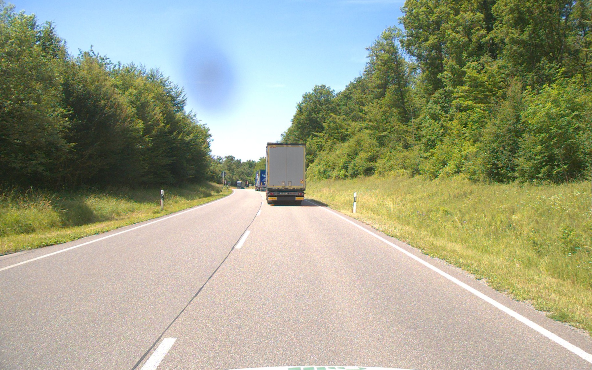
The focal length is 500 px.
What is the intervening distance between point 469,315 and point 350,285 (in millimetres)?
2065

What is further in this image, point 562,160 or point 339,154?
point 339,154

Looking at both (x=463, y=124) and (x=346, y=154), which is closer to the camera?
(x=463, y=124)

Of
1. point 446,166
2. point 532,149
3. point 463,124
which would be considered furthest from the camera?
point 463,124

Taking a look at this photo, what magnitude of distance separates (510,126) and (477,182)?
4.17 metres

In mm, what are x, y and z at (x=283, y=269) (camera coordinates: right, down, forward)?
(-303, 1467, 8799)

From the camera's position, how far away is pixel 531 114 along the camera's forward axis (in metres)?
21.5

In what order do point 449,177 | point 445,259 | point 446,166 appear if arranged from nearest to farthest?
point 445,259, point 449,177, point 446,166

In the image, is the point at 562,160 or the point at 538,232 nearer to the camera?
the point at 538,232

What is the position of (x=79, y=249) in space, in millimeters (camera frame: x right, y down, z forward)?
(-5041, 1467, 11348)

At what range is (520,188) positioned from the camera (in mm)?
20773

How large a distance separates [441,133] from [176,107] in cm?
3399

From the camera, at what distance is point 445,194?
25266 mm

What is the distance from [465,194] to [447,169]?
359 inches

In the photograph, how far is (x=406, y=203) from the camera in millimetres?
28029

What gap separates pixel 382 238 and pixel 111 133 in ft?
71.2

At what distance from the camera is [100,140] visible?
30035 mm

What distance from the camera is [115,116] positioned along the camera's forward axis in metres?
31.1

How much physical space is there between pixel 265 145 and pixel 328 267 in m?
23.3

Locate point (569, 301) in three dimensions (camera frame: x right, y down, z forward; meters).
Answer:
(3.52, 1.49, 6.52)

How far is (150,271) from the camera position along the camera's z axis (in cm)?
852

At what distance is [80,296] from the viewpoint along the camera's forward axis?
6618 millimetres

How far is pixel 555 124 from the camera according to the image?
1897 cm
